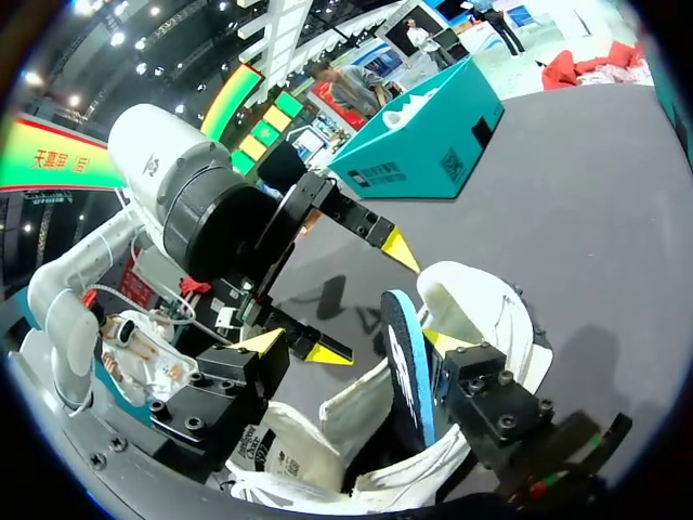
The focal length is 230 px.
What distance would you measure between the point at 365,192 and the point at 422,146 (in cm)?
29.4

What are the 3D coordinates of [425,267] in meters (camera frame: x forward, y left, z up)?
(0.297, -0.102, -0.023)

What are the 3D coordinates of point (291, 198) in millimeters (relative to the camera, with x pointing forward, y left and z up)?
(158, 41, 37)

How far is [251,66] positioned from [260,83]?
720 mm

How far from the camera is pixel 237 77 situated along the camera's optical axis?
483.8cm

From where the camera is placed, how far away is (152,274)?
135.05 inches

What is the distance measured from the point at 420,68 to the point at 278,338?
7293 mm

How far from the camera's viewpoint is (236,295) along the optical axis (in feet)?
8.017

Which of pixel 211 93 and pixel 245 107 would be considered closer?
pixel 211 93

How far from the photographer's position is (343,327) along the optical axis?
34.6cm

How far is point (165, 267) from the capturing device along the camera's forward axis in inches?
147.83

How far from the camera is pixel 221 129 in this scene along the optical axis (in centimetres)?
552.2

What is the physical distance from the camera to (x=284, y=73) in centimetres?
598.4

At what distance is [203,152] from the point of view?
152 millimetres

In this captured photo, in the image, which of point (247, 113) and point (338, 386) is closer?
point (338, 386)

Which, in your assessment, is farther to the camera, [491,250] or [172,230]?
[491,250]

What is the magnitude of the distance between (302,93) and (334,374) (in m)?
8.392
